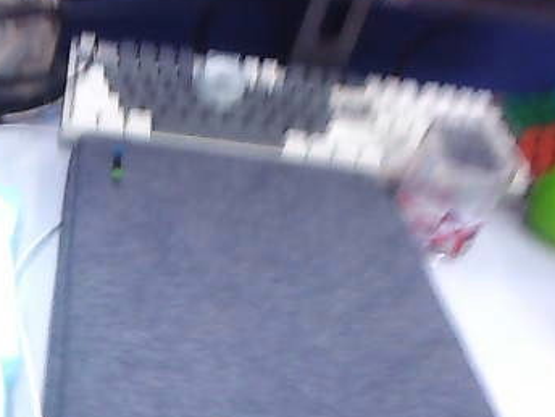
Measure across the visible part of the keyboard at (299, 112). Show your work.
Real size ≈ 43.5 cm
Edge pixels: (69, 84), (512, 139)
Size in pixels = √((512 − 69)² + (139 − 84)²) = 446 px
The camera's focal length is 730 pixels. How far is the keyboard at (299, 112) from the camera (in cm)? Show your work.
Distance = focal length × real size ÷ size in pixels = 730 × 43.5 ÷ 446 = 71.2 cm
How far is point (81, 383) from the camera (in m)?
0.41
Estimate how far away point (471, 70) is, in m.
0.83
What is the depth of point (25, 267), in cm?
50.4
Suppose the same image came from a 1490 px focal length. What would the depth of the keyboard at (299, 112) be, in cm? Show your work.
Distance = focal length × real size ÷ size in pixels = 1490 × 43.5 ÷ 446 = 145.3 cm
